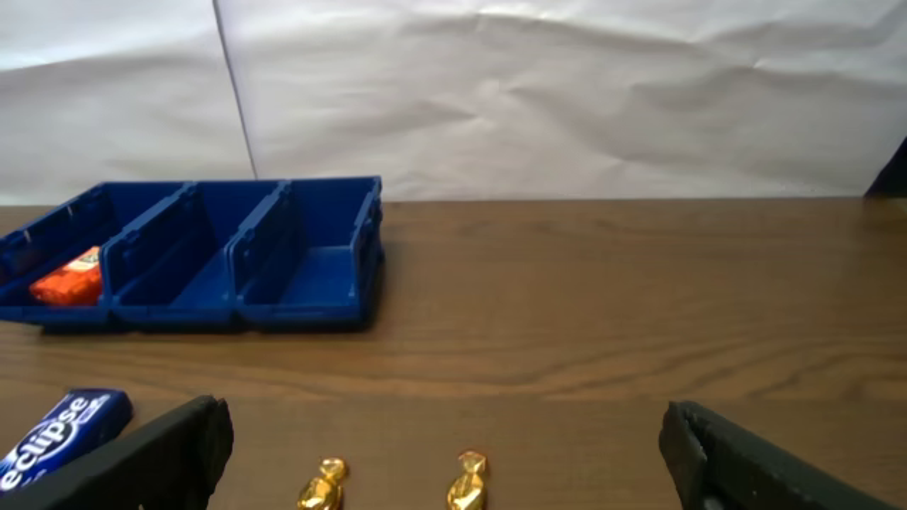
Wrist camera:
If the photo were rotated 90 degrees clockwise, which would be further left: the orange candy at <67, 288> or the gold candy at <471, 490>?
the gold candy
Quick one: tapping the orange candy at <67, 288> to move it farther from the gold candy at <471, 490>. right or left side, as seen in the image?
right
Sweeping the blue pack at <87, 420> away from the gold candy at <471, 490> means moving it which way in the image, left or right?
left
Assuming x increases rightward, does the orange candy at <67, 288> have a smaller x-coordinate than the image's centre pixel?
yes
